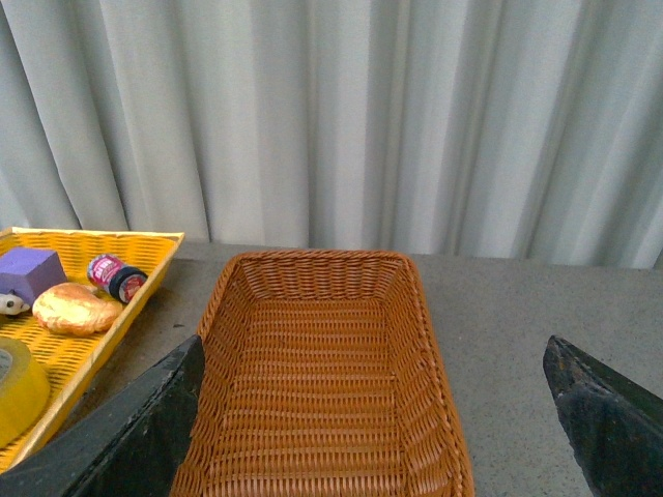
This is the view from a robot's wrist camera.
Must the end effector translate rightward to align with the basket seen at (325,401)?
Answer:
no
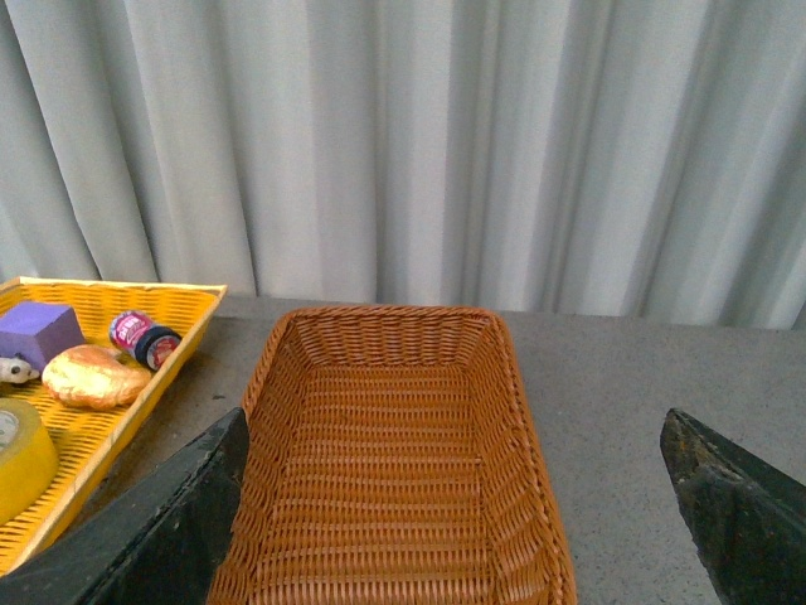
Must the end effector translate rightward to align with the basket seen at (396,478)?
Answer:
no
